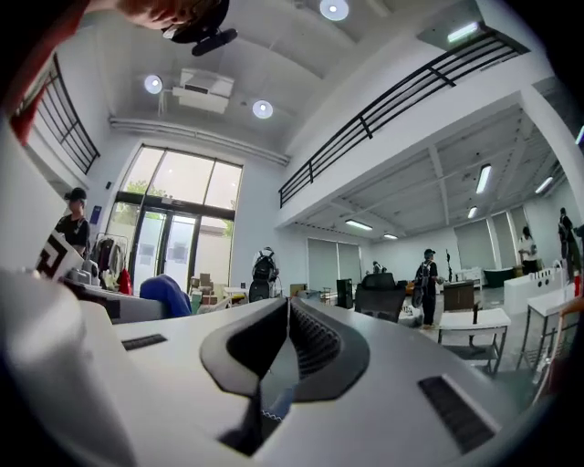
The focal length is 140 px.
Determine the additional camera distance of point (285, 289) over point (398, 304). About 280cm.
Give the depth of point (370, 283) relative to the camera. About 130cm.
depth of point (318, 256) About 473cm.
